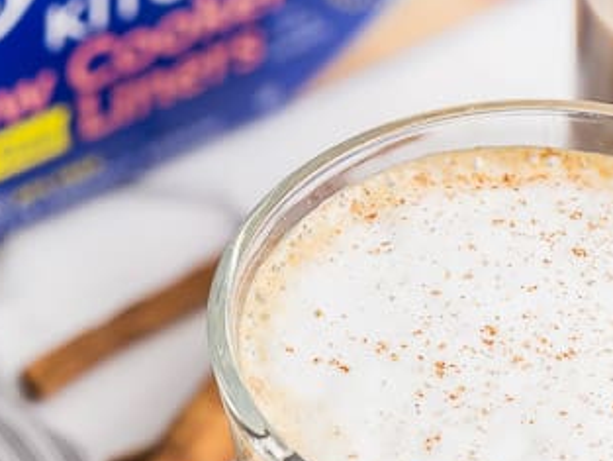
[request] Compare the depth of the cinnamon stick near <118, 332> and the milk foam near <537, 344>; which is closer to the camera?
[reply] the milk foam
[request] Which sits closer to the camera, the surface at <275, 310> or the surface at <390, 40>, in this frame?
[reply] the surface at <275, 310>
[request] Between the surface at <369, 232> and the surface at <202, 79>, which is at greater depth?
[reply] the surface at <202, 79>
